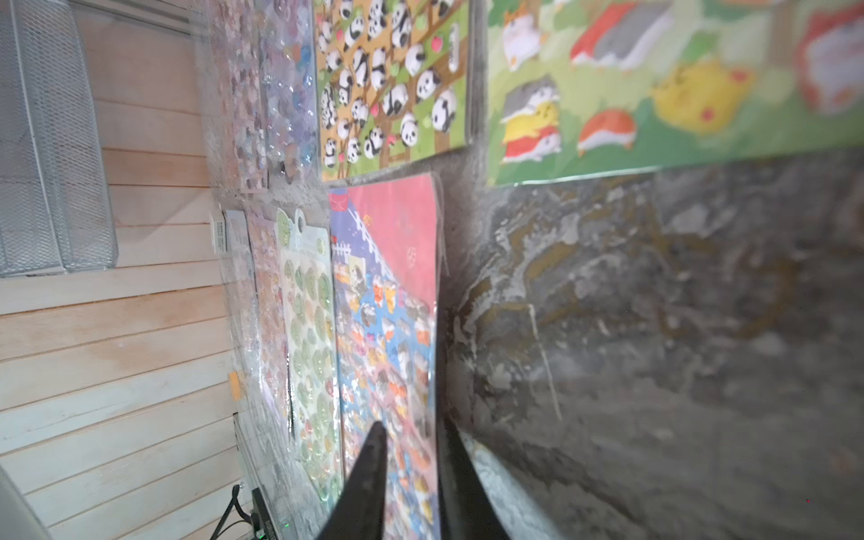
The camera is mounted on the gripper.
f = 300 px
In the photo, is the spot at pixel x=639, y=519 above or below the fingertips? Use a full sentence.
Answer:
The spot at pixel x=639, y=519 appears below the fingertips in the photo.
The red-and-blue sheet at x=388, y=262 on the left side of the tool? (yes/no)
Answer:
yes
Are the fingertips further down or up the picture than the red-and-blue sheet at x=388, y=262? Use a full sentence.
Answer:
In the picture, the fingertips appear further down.
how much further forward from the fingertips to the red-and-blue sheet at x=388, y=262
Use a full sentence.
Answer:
Projected onto the approach axis, the distance from the fingertips to the red-and-blue sheet at x=388, y=262 comes to 45 millimetres.
